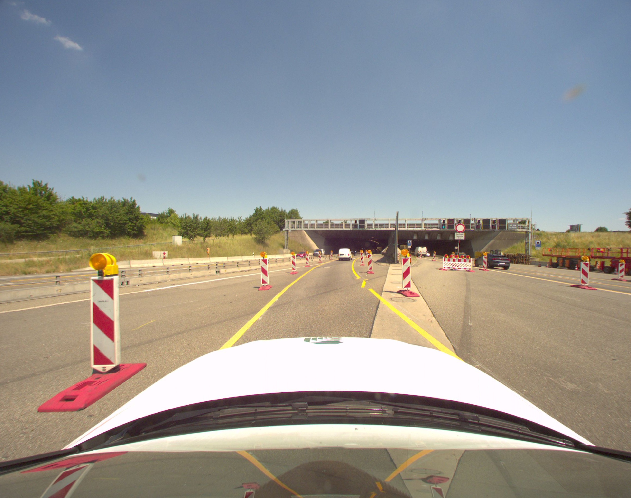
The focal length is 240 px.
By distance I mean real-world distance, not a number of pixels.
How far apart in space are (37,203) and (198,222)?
63.5ft

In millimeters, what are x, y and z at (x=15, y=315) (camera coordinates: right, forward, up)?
(-7787, 6032, -1723)

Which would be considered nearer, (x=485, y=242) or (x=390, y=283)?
(x=390, y=283)

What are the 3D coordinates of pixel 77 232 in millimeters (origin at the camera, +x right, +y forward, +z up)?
(-37803, 36755, 2319)

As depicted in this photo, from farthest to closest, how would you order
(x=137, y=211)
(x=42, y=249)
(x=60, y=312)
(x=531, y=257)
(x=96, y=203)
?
(x=137, y=211) > (x=531, y=257) > (x=96, y=203) > (x=42, y=249) > (x=60, y=312)

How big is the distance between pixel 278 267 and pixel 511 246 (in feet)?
215

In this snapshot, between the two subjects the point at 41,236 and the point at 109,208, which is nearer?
the point at 41,236

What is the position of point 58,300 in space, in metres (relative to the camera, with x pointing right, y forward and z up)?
(-8.79, 7.95, -1.77)

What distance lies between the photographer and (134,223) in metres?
46.9

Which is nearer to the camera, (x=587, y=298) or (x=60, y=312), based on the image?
(x=60, y=312)

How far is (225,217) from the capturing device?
54.2m

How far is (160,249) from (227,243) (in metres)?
14.4

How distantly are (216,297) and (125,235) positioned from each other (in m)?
50.3

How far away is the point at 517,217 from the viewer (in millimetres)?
48091

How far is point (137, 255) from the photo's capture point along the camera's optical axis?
2930 centimetres

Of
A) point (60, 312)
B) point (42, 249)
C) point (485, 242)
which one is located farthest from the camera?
point (485, 242)

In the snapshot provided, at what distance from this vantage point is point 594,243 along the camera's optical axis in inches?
1519

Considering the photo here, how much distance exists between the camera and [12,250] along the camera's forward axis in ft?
92.4

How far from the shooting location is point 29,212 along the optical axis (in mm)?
30725

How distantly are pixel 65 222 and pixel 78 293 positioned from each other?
40757 millimetres

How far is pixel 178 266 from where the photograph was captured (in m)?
25.9

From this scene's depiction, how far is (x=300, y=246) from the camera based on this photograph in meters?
73.0

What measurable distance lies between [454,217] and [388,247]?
21.9 meters
